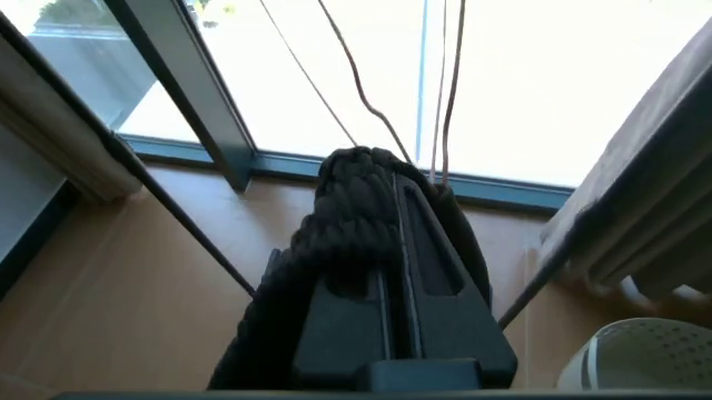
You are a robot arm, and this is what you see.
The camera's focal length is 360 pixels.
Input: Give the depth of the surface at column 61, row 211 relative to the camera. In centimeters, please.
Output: 149.2 centimeters.
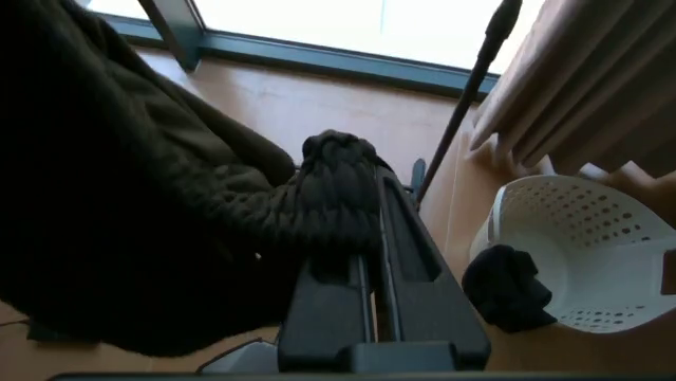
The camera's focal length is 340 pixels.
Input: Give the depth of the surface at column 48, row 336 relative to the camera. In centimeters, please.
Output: 102.7 centimeters.
